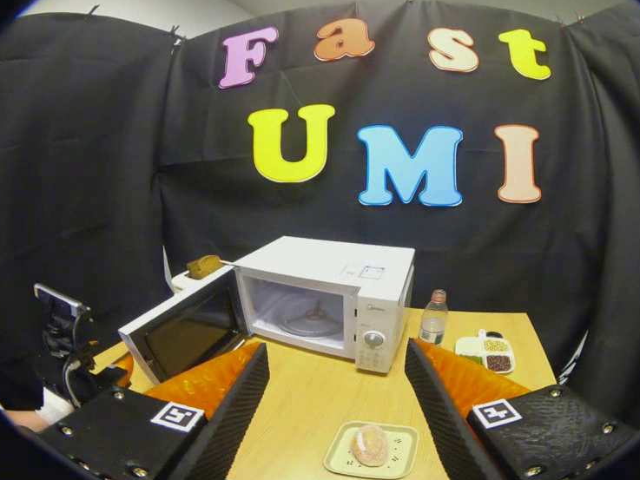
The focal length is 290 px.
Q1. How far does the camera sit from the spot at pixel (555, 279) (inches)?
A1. about 27.9 in

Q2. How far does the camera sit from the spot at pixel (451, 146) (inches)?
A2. about 30.0 in

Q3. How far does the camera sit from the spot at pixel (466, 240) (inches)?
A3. about 32.5 in

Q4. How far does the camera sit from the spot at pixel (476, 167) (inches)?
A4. about 29.7 in

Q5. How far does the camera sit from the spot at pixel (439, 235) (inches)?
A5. about 33.6 in

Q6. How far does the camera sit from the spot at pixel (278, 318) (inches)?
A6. about 28.4 in

